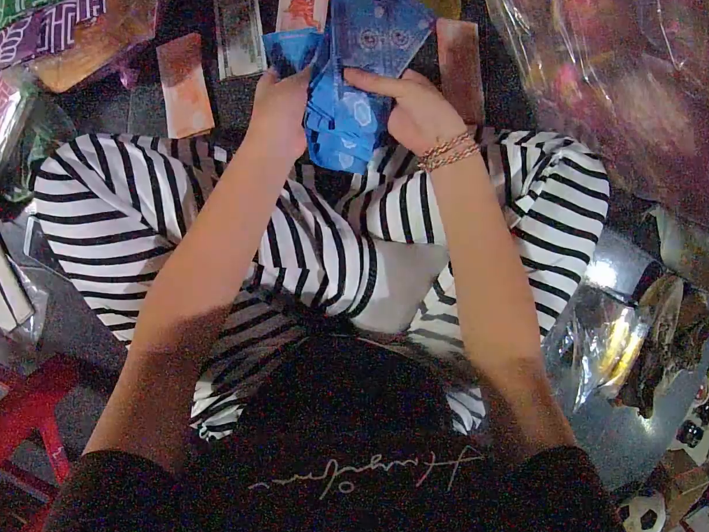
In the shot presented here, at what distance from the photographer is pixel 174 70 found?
0.39m

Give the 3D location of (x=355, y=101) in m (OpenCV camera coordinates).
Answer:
(0.006, -0.159, 0.322)

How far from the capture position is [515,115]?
453 mm

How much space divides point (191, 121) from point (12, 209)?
16.51 inches

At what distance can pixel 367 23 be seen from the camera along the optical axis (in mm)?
301

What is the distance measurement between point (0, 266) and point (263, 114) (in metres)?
0.62

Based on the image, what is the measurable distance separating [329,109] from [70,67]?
0.35 metres

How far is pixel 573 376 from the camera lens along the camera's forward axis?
15.25 inches

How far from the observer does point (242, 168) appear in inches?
11.55

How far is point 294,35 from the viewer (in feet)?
1.00

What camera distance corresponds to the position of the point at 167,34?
1.231 ft

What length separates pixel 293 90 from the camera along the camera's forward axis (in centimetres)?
30.3

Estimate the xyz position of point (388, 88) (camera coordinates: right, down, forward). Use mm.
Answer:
(39, -168, 311)

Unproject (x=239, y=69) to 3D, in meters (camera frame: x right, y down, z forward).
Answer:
(-0.138, -0.263, 0.401)

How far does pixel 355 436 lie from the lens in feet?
1.14
